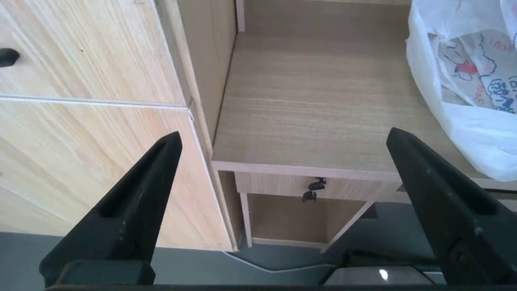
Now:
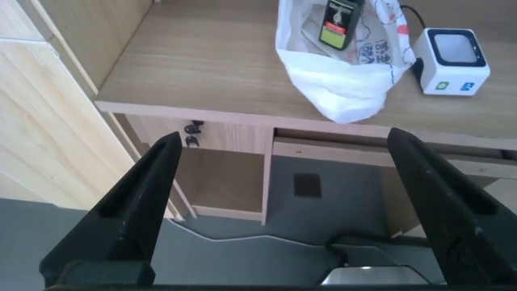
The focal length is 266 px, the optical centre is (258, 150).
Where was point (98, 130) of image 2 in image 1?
[195, 184]
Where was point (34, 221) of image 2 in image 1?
hidden
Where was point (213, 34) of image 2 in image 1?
[317, 70]
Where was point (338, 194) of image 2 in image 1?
[393, 215]
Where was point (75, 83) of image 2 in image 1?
[196, 145]
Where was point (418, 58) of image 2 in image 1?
out of view
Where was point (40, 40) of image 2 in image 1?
[181, 106]
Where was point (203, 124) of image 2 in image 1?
[326, 180]
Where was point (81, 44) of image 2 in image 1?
[205, 100]
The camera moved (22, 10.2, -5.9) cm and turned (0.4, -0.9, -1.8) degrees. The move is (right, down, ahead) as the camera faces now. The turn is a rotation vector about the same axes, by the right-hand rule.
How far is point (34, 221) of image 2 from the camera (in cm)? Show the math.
Match in image 1: hidden, so can't triangulate
Depth ≈ 104.1 cm
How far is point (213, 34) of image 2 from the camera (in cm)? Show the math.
Match in image 1: (317, 70)
Lens distortion: small
Without the rotation = (317, 70) rotated by (-0.4, 0.9, 1.8) degrees = (324, 74)
Parallax in x = 324 - 213 = 111 px
Pixels from centre = 324 - 258 = 66 px
Depth = (focal length * move right - pixels from centre * move ahead) / parallax = (266 * 22 - 66 * (-5.9)) / 111 = (5852 - (-389.4)) / 111 = 6241.4 / 111 = 56.2 cm
